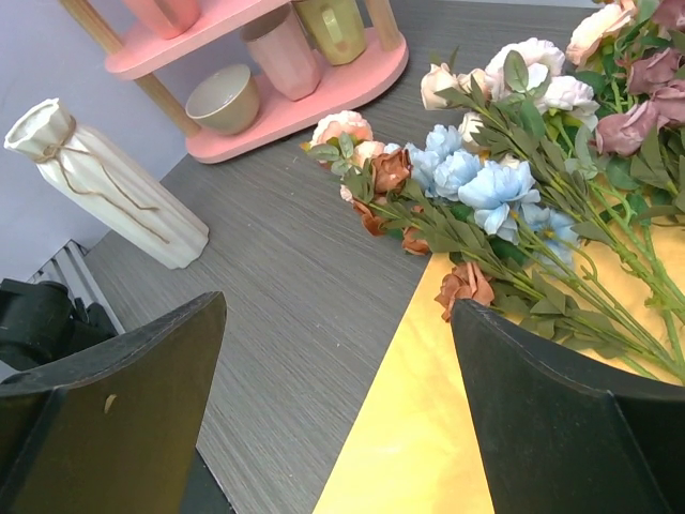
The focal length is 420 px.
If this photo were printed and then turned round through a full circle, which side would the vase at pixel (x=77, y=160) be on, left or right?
left
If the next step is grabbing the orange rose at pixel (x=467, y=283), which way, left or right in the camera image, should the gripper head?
right
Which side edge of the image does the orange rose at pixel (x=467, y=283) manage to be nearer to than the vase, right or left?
right
